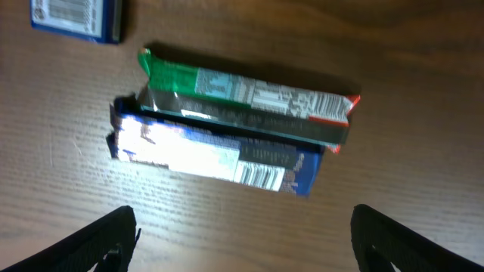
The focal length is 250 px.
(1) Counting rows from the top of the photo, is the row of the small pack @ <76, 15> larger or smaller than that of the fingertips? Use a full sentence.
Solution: The row number is smaller for the small pack @ <76, 15>.
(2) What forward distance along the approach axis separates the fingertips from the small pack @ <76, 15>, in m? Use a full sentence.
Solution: Projected onto the approach axis, the distance from the fingertips to the small pack @ <76, 15> comes to 0.065 meters.
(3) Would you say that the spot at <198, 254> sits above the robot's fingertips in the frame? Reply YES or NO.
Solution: NO.
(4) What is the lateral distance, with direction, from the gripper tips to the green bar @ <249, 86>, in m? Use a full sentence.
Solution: Measured left/right from the fingertips, the green bar @ <249, 86> sits 0.005 meters right.
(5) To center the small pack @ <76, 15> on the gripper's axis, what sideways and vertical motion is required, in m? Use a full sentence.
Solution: To point right at the small pack @ <76, 15>, I need to shift 0.083 meters left and 0.075 meters up.
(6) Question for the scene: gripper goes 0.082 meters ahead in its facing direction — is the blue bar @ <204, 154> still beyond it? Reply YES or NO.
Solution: NO
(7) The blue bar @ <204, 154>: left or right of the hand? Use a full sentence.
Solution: For alignment with the blue bar @ <204, 154>, the direction of travel is left.
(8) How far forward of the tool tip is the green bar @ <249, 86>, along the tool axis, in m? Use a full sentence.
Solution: To be level with the green bar @ <249, 86>, the gripper must still advance 0.064 meters.
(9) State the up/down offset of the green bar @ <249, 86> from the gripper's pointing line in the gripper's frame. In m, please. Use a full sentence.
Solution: The gripper's vertical error to the green bar @ <249, 86>, expressed in its own frame, is 0.039 meters up.
